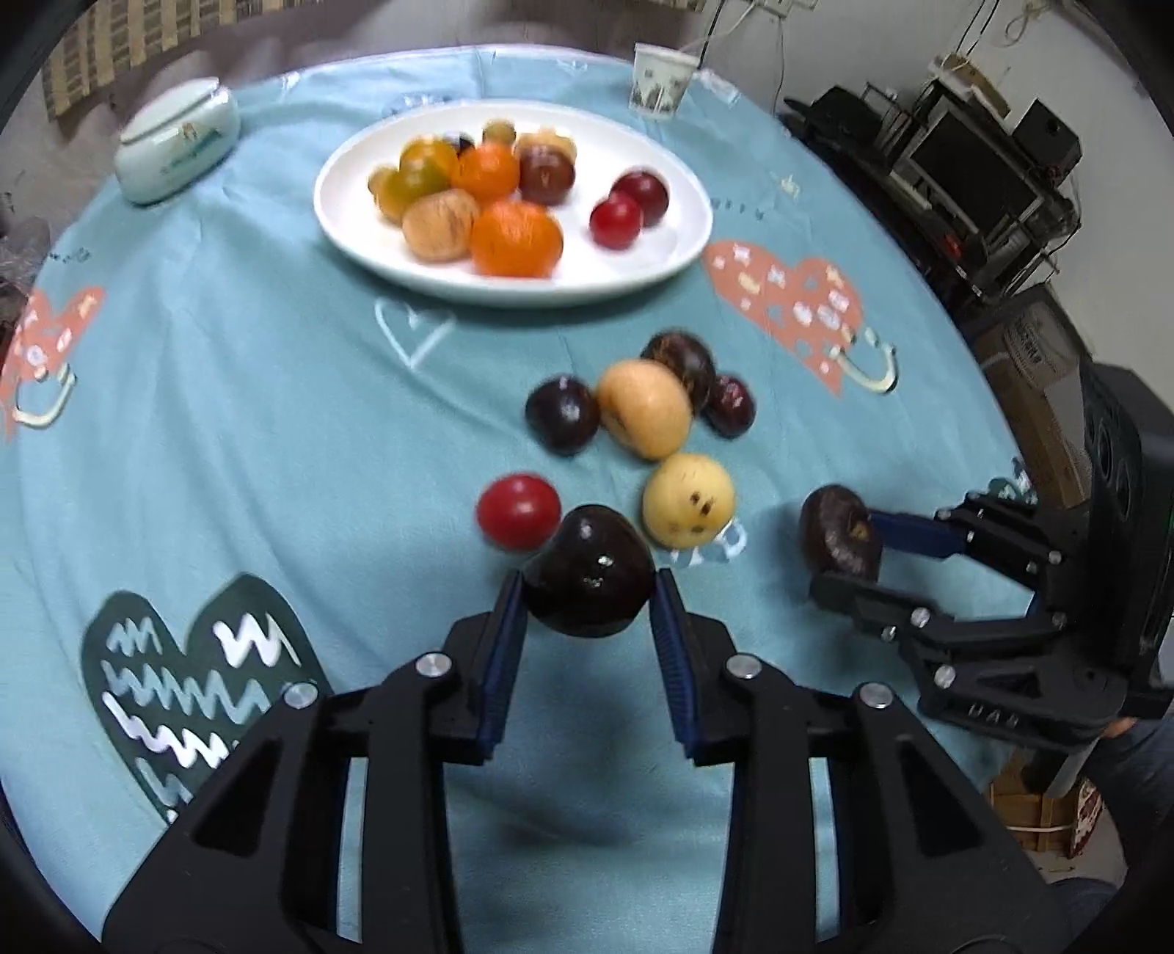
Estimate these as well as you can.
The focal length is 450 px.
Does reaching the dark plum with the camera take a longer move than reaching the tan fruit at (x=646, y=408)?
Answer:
no
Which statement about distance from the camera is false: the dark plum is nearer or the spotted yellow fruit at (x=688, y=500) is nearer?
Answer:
the spotted yellow fruit is nearer
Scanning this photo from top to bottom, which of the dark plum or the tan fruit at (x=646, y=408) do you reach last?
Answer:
the dark plum
